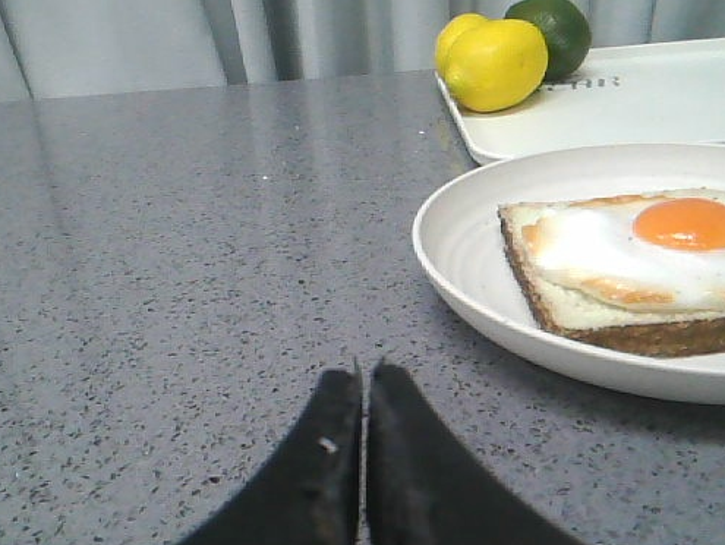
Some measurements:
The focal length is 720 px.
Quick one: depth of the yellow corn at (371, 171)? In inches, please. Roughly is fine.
not visible
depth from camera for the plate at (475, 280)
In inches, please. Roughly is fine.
about 12 inches
